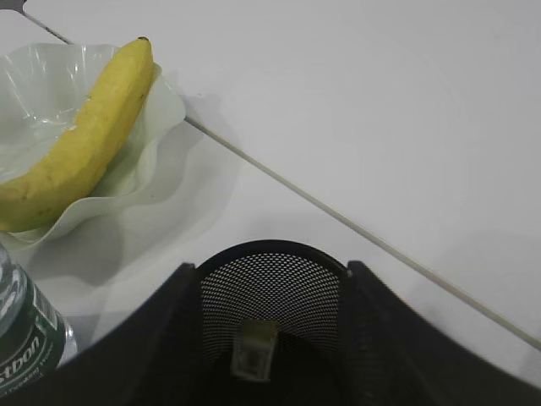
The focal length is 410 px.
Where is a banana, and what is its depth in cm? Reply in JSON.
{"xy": [35, 199], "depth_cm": 27.9}
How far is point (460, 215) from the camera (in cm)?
31.9
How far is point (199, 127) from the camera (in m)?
0.40
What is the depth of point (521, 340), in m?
0.25
